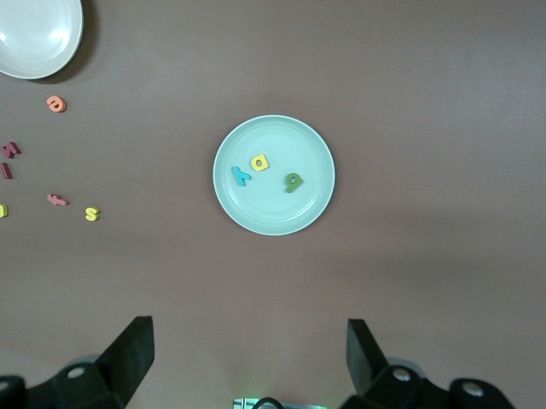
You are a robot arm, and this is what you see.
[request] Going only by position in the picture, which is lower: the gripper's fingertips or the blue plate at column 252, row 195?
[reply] the gripper's fingertips
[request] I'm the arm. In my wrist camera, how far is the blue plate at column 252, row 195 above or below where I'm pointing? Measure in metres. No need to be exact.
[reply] up by 0.03 m
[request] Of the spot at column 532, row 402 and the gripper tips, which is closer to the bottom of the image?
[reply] the spot at column 532, row 402
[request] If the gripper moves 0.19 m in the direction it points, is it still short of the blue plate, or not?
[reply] yes
